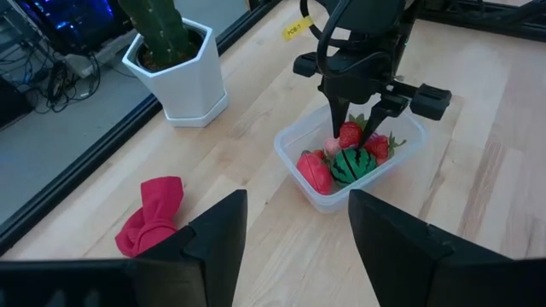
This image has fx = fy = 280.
The distance from the fingertips to the tub at (294, 146) is 10.9 inches.
